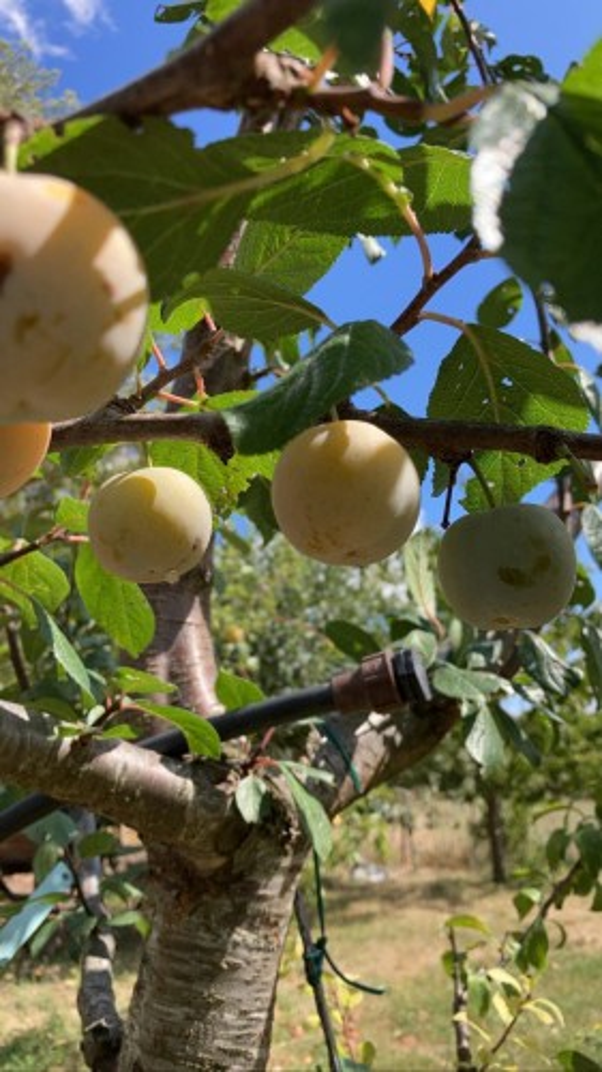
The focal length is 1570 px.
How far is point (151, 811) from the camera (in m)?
0.627
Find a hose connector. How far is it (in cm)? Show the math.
Location: (382, 682)
Edge pixels: (333, 693), (425, 674)
Size in pixels = √((425 − 333)² + (693 − 674)²) = 94 px
True size ≈ 3.9 cm
Distance from the camera = focal length × true size ÷ size in pixels = 1570 × 3.9 ÷ 94 = 65.1 cm
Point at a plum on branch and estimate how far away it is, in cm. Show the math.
Location: (345, 494)
Edge pixels: (281, 455), (410, 530)
Size in pixels = √((410 − 281)² + (530 − 455)²) = 149 px
True size ≈ 3.4 cm
Distance from the camera = focal length × true size ÷ size in pixels = 1570 × 3.4 ÷ 149 = 35.8 cm
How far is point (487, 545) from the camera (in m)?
0.406
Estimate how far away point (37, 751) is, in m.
0.572
